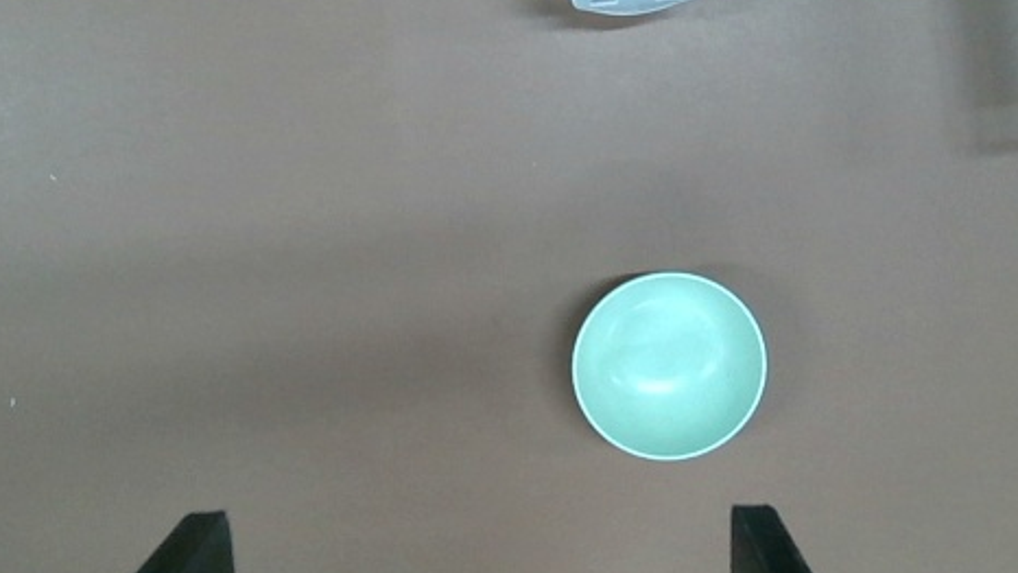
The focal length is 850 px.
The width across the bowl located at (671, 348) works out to 139 mm.
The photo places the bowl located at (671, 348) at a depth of 638 mm.
